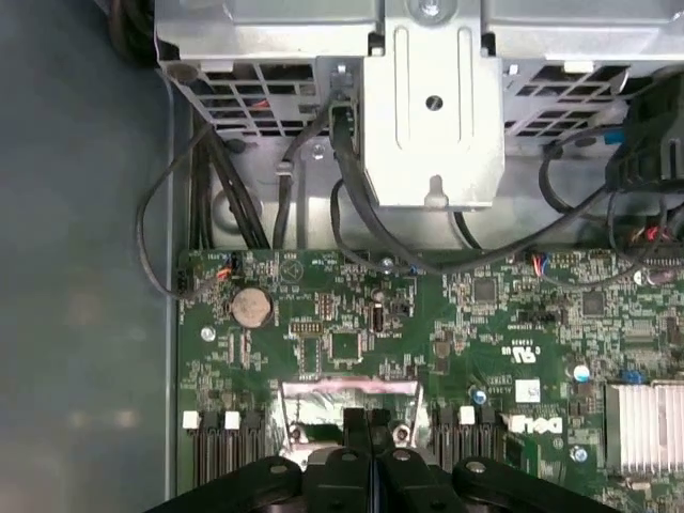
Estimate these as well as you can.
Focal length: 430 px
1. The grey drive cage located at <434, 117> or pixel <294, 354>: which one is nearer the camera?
The grey drive cage located at <434, 117>.
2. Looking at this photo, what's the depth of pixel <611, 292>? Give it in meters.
0.224 m.
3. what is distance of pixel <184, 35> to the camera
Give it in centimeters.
14.8 cm.
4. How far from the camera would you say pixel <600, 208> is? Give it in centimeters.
22.6 cm.
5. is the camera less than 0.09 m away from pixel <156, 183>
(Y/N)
N.
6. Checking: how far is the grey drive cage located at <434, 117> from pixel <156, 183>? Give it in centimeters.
12.7 cm.
